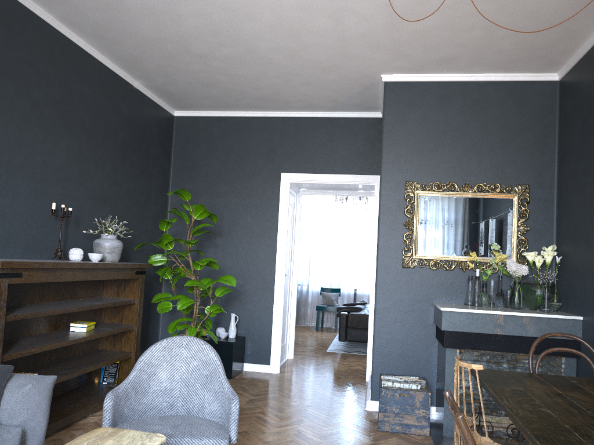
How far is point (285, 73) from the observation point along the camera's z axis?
478cm

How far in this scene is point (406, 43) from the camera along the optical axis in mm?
4007

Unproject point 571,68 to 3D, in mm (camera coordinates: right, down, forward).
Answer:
(2230, -1320, 4185)

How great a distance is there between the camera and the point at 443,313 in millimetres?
3895

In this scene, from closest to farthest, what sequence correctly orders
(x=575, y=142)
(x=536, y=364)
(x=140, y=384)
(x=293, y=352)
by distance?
1. (x=140, y=384)
2. (x=536, y=364)
3. (x=575, y=142)
4. (x=293, y=352)

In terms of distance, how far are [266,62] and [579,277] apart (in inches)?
121

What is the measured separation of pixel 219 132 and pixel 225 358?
262cm

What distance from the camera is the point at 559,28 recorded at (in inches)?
143

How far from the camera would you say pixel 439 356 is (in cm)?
428

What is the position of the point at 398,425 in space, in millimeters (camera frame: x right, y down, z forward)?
(772, 1479, 3900)

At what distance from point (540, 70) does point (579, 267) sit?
1.74 metres

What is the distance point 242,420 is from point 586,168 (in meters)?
3.21

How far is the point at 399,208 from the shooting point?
15.1 ft

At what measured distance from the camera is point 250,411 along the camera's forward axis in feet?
14.0

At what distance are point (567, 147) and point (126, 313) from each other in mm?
4046

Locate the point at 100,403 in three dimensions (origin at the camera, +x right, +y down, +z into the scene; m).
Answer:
(-1.54, 1.36, 4.03)

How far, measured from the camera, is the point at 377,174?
579cm

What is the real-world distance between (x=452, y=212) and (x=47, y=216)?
10.9 feet

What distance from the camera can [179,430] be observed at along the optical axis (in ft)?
8.12

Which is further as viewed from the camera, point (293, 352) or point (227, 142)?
point (293, 352)

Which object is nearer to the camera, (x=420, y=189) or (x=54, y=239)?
(x=54, y=239)

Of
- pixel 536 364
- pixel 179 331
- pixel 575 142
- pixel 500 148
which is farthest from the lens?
pixel 179 331

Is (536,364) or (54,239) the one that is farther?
(54,239)
